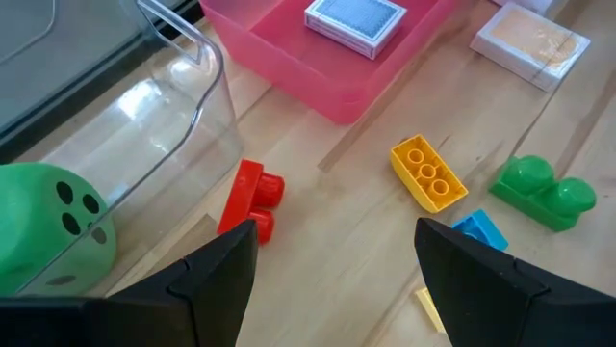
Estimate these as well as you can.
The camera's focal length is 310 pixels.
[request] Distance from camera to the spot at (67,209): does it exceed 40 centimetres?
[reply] nope
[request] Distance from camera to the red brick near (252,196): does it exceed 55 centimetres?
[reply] nope
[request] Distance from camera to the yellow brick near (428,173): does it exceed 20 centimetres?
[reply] yep
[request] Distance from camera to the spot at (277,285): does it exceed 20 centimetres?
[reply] yep
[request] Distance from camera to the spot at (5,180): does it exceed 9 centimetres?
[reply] yep
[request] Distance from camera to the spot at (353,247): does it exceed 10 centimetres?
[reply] yep
